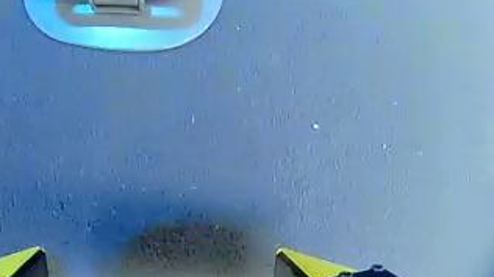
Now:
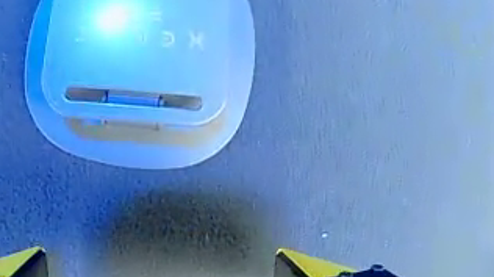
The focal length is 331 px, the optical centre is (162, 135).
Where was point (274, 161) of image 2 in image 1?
[255, 46]
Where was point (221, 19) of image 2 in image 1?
out of view
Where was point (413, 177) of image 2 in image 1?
[401, 78]
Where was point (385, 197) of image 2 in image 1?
[375, 94]
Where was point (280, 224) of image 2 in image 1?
[269, 109]
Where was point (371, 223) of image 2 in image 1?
[364, 118]
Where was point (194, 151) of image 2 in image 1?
[177, 34]
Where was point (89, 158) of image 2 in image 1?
[78, 44]
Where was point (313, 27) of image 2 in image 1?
out of view
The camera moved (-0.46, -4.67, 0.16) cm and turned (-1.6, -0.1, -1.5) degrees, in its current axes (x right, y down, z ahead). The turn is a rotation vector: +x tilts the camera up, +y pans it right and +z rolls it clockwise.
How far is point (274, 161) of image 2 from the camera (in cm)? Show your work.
In image 1: (255, 46)
Lens distortion: too large to triangulate
Estimated depth ≈ 11.9 cm
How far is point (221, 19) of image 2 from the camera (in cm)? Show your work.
In image 1: out of view, so can't triangulate
Estimated depth ≈ 9.8 cm
